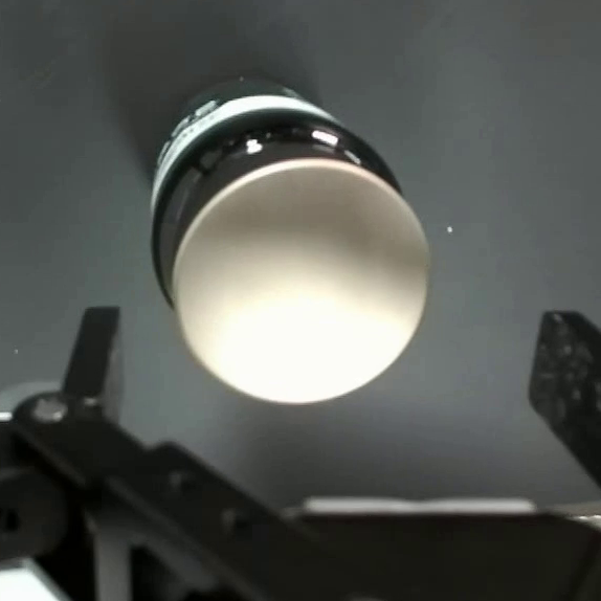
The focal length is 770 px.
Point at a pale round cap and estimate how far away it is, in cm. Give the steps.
Position in the image: (301, 284)
Edges: (174, 270), (425, 290)
Apparent size = sqrt((425 - 174)**2 + (290 - 270)**2) = 252 px
Actual size ~ 5.2 cm
Distance from the camera = focal length * actual size / apparent size = 770 * 5.2 / 252 = 15.9 cm
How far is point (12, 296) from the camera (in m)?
0.282
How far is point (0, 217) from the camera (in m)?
0.272
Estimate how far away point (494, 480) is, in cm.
31.5
